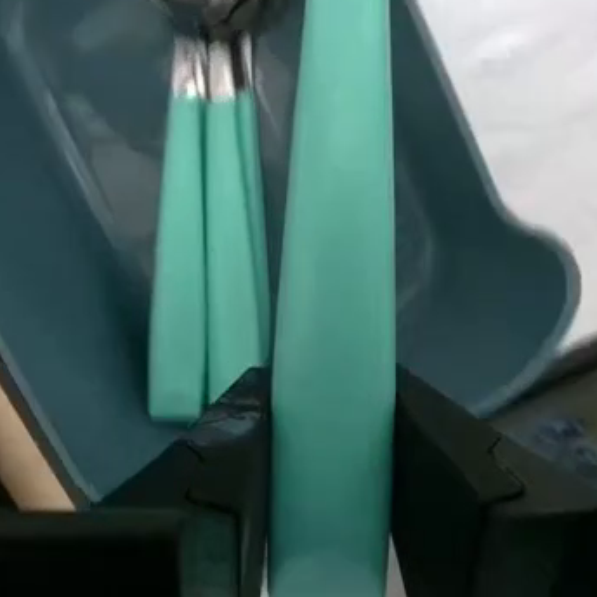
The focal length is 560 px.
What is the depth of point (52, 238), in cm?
21.1
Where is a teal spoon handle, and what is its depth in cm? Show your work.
Position in the image: (335, 309)
Edges: (279, 285), (394, 287)
Apparent span = √((394 - 279)² + (287 - 285)²) = 115 px
Physical span ≈ 1.8 cm
Distance = focal length · physical span / apparent span = 560 · 1.8 / 115 = 8.8 cm
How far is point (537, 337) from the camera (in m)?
0.161
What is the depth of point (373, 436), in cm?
8.2
